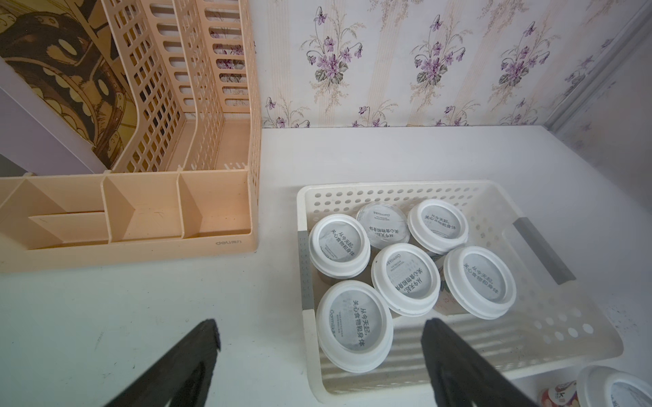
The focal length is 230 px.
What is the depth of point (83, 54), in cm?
27.9
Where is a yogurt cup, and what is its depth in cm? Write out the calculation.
Pixel: (354, 318)
Opposite edges: (316, 326), (393, 326)
Size in pixels = 393 - 316 = 77 px
Actual size ≈ 6.7 cm
Distance from the camera = focal length * actual size / size in pixels = 230 * 6.7 / 77 = 20.0 cm
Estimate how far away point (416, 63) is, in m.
0.499
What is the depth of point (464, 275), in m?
0.232
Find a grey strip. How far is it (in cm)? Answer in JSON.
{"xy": [535, 240], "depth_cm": 27.8}
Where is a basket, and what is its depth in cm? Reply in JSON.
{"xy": [553, 332], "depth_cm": 25.9}
